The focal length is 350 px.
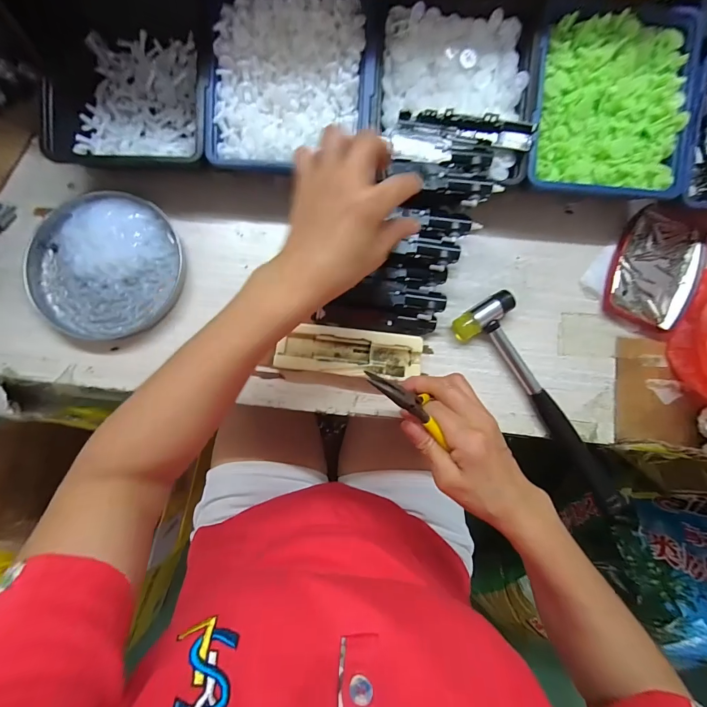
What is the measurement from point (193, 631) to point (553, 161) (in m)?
0.460

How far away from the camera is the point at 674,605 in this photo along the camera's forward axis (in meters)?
0.550

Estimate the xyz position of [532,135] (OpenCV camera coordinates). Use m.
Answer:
(0.158, -0.192, 0.312)

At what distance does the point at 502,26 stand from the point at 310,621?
499 mm

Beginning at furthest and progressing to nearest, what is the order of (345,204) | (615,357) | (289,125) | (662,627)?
(662,627) > (615,357) > (289,125) > (345,204)

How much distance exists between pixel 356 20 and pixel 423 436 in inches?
14.41

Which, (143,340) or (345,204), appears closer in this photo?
(345,204)

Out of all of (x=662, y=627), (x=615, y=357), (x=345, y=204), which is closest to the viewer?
(x=345, y=204)

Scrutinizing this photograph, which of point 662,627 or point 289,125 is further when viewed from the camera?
point 662,627

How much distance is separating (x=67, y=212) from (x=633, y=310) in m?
0.581

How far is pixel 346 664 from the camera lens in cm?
20.1

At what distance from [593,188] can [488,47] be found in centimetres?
16.3

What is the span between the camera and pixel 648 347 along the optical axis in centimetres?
36.1

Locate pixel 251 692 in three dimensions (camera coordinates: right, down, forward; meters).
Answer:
(-0.051, 0.169, 0.176)

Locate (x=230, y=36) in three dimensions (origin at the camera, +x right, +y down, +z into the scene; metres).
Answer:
(-0.108, -0.278, 0.310)

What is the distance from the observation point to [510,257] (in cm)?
37.0

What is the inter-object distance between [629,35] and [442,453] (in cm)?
39.8

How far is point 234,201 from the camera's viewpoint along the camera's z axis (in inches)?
14.64

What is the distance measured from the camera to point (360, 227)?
0.741 ft

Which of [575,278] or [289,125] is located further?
[575,278]

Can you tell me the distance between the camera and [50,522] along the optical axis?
21.5 cm

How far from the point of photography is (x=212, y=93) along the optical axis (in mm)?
315

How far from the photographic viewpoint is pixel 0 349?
351 millimetres
